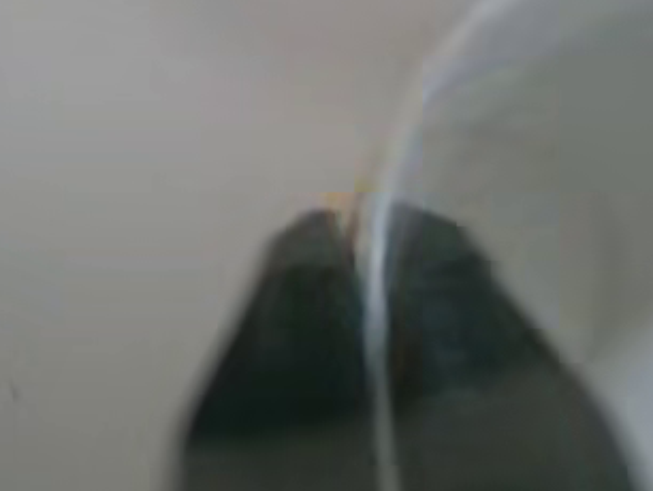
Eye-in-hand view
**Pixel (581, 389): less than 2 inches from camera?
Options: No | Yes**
No

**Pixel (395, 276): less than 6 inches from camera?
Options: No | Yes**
Yes

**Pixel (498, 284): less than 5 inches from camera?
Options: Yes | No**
Yes

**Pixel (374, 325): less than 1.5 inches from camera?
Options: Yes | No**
No

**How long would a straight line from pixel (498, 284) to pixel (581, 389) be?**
1.2 centimeters

